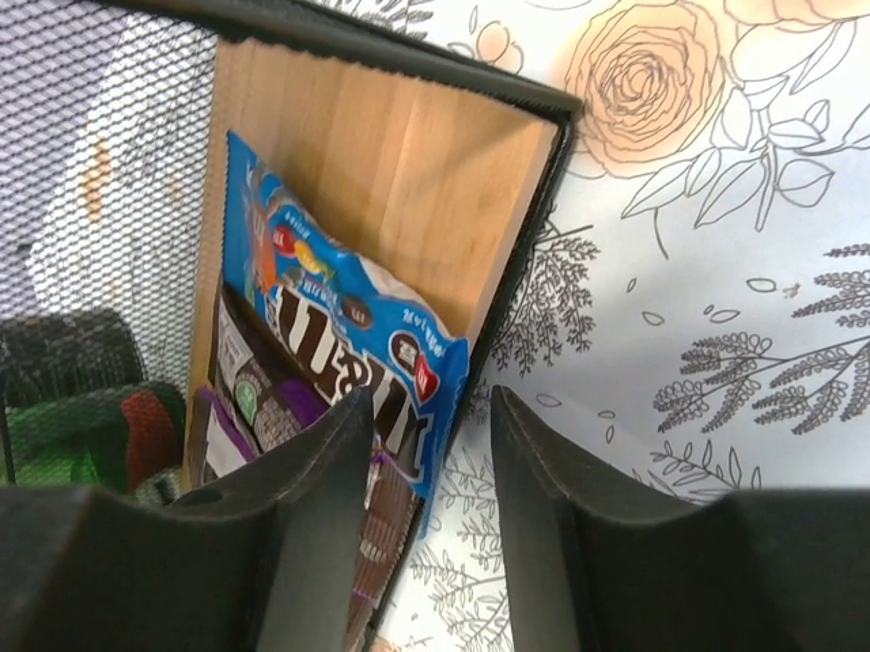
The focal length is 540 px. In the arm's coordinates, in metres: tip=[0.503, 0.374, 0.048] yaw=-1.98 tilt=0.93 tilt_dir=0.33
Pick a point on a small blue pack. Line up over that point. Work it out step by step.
Small blue pack: at (355, 326)
Where the gripper would land: (430, 400)
Error right in the image ≈ -0.022 m
Error up in the image ≈ 0.019 m
Image right, in the arm's axes = (cos(yaw), sin(yaw)) = (cos(-1.98), sin(-1.98)) = (-0.398, -0.917)
Image up, in the arm's axes = (-sin(yaw), cos(yaw)) = (0.917, -0.398)
Move = error right × image right + error up × image up = -0.022 × (-0.398, -0.917) + 0.019 × (0.917, -0.398) = (0.026, 0.013) m
Goal = tip + move = (0.503, 0.374) + (0.026, 0.013) = (0.529, 0.387) m
Distance to move = √(0.026² + 0.013²) = 0.029 m
Lined up to begin with (within 0.02 m)? 0.029 ≥ 0.02, so no
